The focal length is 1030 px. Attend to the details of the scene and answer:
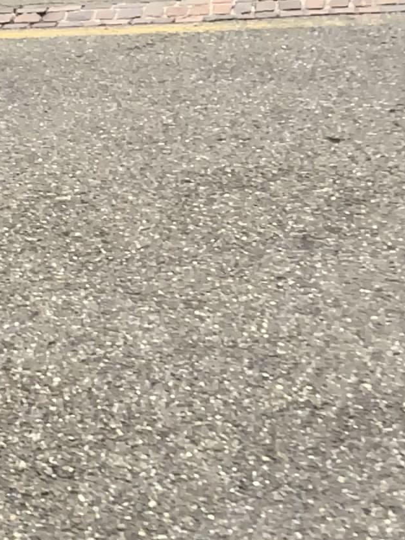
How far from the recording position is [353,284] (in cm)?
292

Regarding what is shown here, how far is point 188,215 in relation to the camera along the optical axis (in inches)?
133

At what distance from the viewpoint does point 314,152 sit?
12.3ft

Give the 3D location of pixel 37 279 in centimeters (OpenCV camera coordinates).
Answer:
(-49, 3, 305)

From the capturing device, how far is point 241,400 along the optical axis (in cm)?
249

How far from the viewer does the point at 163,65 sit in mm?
4777

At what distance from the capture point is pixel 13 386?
8.48ft

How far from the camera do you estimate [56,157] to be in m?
3.87

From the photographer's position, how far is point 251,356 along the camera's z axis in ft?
8.67

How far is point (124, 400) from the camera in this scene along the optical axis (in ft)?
8.23
